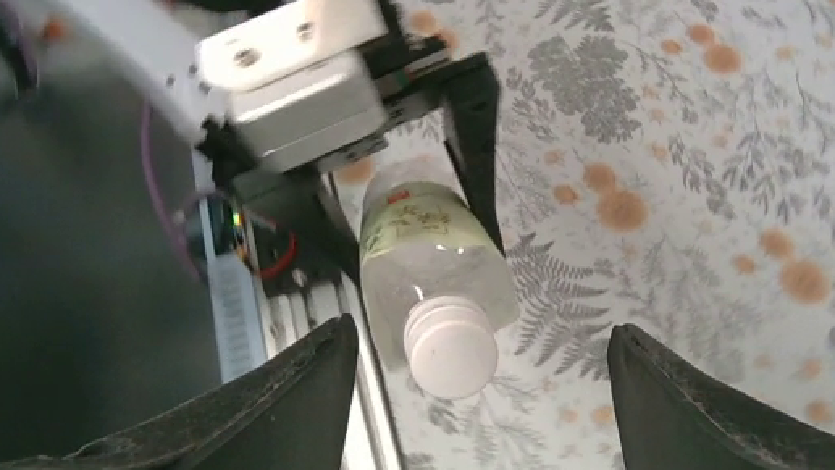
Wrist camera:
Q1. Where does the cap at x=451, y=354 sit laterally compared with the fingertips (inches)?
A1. Left: 0.4 in.

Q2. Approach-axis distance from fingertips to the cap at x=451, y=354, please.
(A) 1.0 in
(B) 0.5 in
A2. (A)

